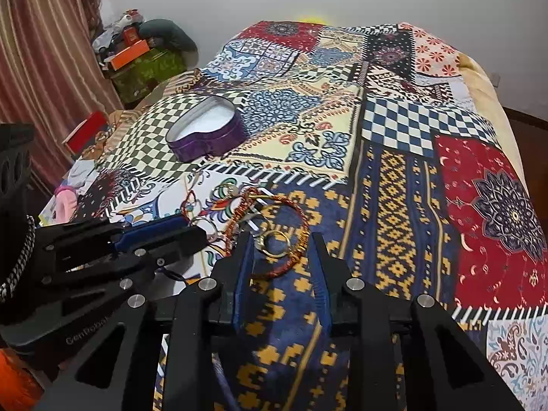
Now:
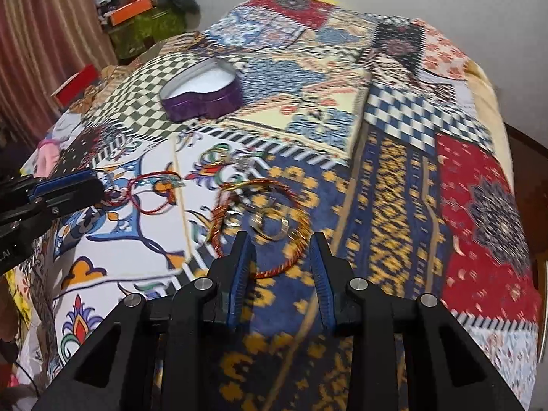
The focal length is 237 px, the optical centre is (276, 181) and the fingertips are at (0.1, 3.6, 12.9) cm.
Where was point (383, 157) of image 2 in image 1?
[383, 170]
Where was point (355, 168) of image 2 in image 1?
[356, 185]
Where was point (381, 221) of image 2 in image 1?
[385, 230]
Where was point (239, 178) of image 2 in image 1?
[247, 208]
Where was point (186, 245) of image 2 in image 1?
[202, 269]
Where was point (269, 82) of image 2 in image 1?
[268, 113]
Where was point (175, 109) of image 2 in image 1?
[183, 150]
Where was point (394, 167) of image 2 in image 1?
[394, 177]
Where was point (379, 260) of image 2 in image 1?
[385, 267]
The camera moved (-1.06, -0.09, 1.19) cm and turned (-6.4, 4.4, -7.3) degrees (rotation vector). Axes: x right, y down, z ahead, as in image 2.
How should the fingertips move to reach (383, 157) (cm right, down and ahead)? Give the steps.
In image 1: (383, 170)
Lens distortion: small
With the camera's turn undone = (383, 170) rotated by (6.4, -4.4, 7.3) degrees = (365, 156)
Shift in x = 365 − 383 = -18 px
Pixels from centre = 365 − 276 = 89 px
Depth = (focal length × move right − pixels from centre × move ahead) ÷ shift = (237 × (-1.06) − 89 × 1.19) ÷ (-18) = (-251.22 − 105.91) ÷ (-18) = -357.13 ÷ (-18) = 19.8 cm
Right of the camera ≈ 9.6 cm
Down from the camera ≈ -2.2 cm
From the fingertips = (right, down, depth) − fingertips = (9.6, -2.2, 19.8) − (0.1, 3.6, 12.9) = (9.5, -5.8, 6.9) cm
Would closing now pinch that exact spot? no
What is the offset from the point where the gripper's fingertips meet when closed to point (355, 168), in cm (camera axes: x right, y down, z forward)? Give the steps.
In image 1: (356, 185)
Lens distortion: small
With the camera's turn undone = (356, 185) rotated by (6.4, -4.4, 7.3) degrees = (337, 168)
Shift in x = 337 − 355 = -18 px
Pixels from centre = 337 − 276 = 61 px
Depth = (focal length × move right − pixels from centre × move ahead) ÷ shift = (237 × (-1.06) − 61 × 1.19) ÷ (-18) = (-251.22 − 72.59) ÷ (-18) = -323.81 ÷ (-18) = 18.0 cm
Right of the camera ≈ 6.2 cm
Down from the camera ≈ -1.0 cm
From the fingertips = (right, down, depth) − fingertips = (6.2, -1.0, 18.0) − (0.1, 3.6, 12.9) = (6.1, -4.6, 5.1) cm
Would closing now pinch that exact spot? no
